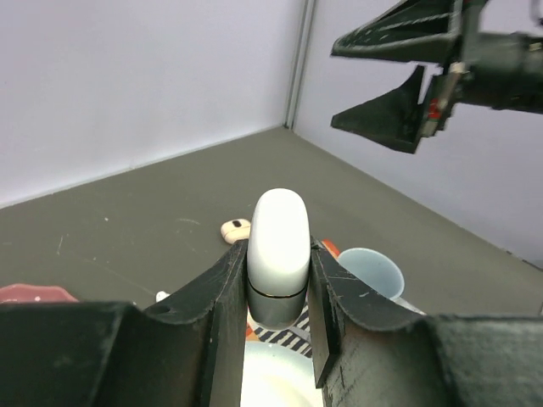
Tell me how far into the scene the point at (270,273) sits, measured from the camera. Answer in millimetres. Tell me briefly. Answer: Depth: 108 millimetres.
How distant is the point at (443,85) from the point at (155,145) in millimetres? Answer in a sentence. Answer: It comes to 620 millimetres.
i need the depth for the point at (377,210)
Answer in millimetres. Tell me briefly. Answer: 689 millimetres or so.
How far is the point at (187,235) to the point at (76,34) in millimetres? Tell me briefly. Answer: Estimated: 367 millimetres.
In this image, which is closer: the point at (86,266) or the point at (187,235)? Answer in a sentence. Answer: It looks like the point at (86,266) is nearer.
Quick one: depth of the point at (155,145) in millimetres? Answer in a sentence. Answer: It's roughly 729 millimetres from the lens.
Distance, the point at (86,266) to the point at (270,273) in millimetres? Tell me briefly. Answer: Straight line: 461 millimetres.
